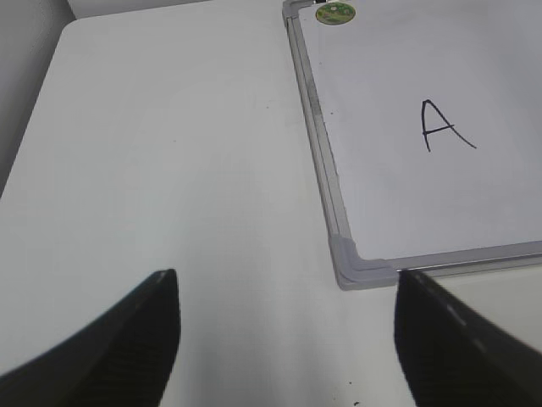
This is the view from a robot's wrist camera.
Tell me the distance between the bare white table at column 169, row 170 and pixel column 43, row 205. [centimeters] Roughly 13.4 centimetres.
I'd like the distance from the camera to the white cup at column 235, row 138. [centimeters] I can't answer that: there isn't a white cup in the photo.
